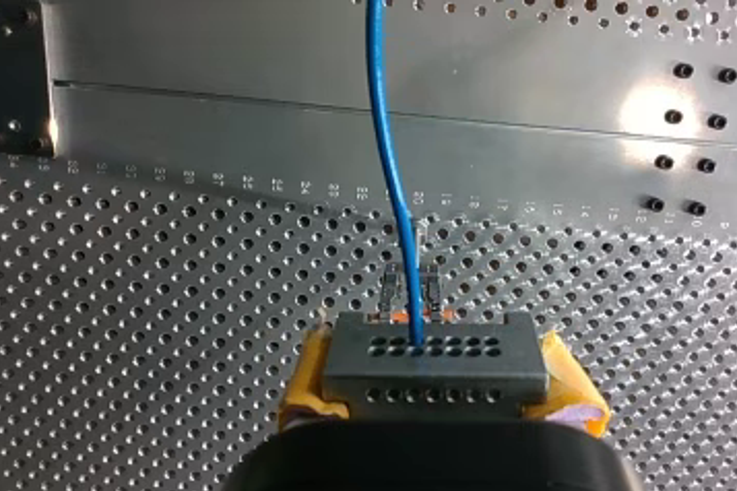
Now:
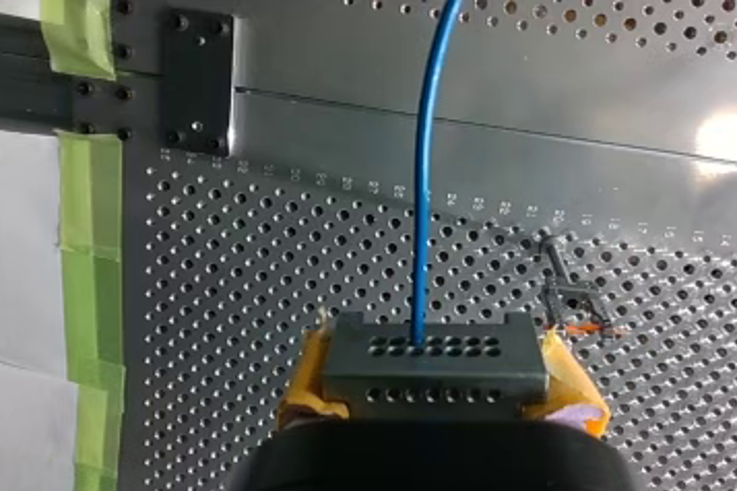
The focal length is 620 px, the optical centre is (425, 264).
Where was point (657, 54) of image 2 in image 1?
[499, 23]
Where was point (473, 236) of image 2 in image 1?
[333, 224]
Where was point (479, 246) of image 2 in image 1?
[340, 235]
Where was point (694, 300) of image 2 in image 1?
[561, 273]
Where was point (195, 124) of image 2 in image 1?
[12, 124]
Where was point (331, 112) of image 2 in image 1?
[162, 101]
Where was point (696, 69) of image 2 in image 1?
[537, 36]
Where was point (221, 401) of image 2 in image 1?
[82, 421]
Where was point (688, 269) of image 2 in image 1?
[551, 243]
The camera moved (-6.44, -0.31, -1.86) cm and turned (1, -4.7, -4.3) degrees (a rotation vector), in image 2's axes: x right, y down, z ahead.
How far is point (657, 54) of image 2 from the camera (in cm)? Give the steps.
Same point in image 1: (499, 23)
Lens distortion: small
With the camera's turn undone = (499, 23) rotated by (-1, 4.7, 4.3) degrees = (568, 40)
Parallax in x = 568 - 657 = -89 px
Pixels from centre = 568 - 425 = 143 px
Depth = (focal length * move right - pixels from centre * move ahead) / parallax = (620 * (-6.44) - 143 * (-1.86)) / (-89) = (-3992.8 - (-265.98)) / (-89) = -3726.82 / (-89) = 41.9 cm
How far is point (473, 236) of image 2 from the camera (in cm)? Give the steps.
Same point in image 1: (333, 224)
Lens distortion: small
With the camera's turn undone = (333, 224) rotated by (-1, 4.7, 4.3) degrees = (387, 230)
Parallax in x = 387 - 473 = -86 px
Pixels from centre = 387 - 425 = -38 px
Depth = (focal length * move right - pixels from centre * move ahead) / parallax = (620 * (-6.44) - (-38) * (-1.86)) / (-86) = (-3992.8 - 70.68) / (-86) = -4063.48 / (-86) = 47.2 cm
